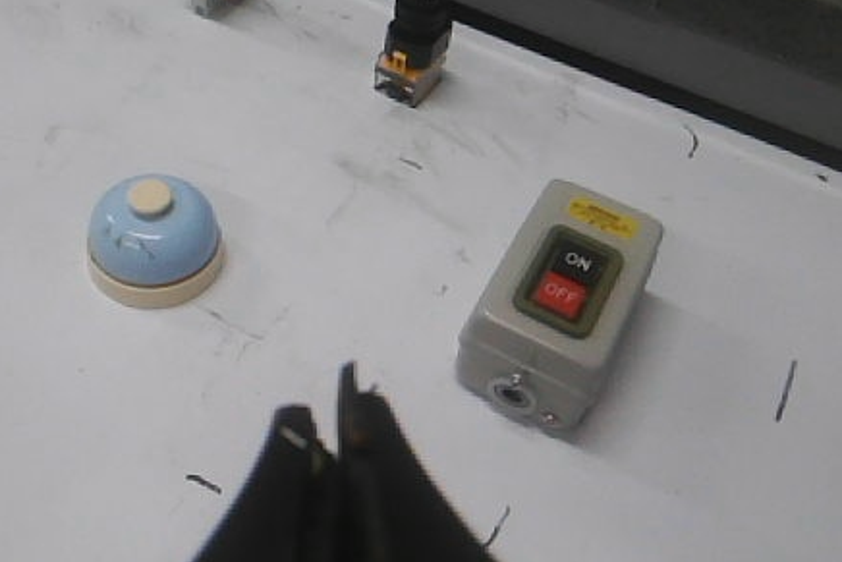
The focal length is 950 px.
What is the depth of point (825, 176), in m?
0.523
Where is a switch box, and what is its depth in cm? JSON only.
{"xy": [543, 329], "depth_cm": 37.6}
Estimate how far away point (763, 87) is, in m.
0.529
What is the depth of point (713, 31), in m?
0.510
